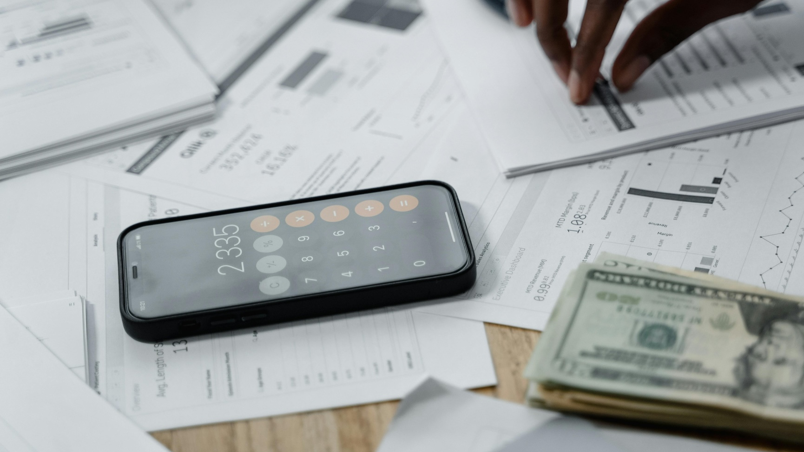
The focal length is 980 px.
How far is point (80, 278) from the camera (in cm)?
42.2
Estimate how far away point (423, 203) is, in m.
0.428
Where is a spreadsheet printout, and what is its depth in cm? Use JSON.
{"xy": [682, 210], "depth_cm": 43.8}
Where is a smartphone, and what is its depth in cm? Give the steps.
Pixel: (293, 261)
Edges: (121, 286), (466, 233)
Size in the image = √((466 - 121)² + (286 - 233)²) = 349 px
True size ≈ 14.4 cm
Depth = focal length · true size / size in the image = 980 · 14.4 / 349 = 40.4 cm
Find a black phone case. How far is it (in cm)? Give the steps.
Pixel: (294, 303)
Edges: (121, 311), (473, 261)
Size in the image = √((473 - 121)² + (311 - 261)²) = 356 px
True size ≈ 14.2 cm
Depth = focal length · true size / size in the image = 980 · 14.2 / 356 = 39.1 cm
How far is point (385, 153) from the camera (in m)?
0.482
